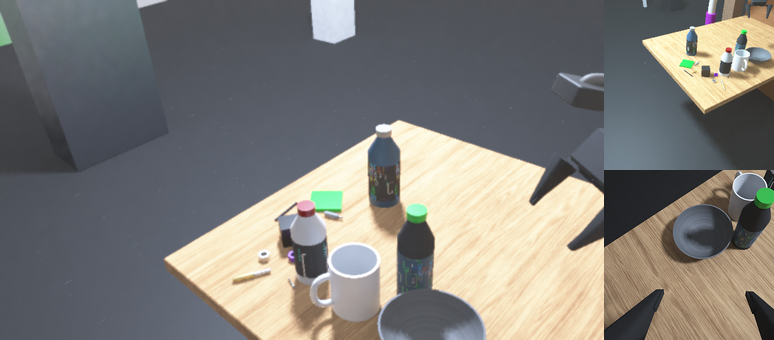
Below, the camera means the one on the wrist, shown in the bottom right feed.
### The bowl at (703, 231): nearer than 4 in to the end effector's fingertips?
no

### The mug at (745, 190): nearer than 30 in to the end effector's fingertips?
yes

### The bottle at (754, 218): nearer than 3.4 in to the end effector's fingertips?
no

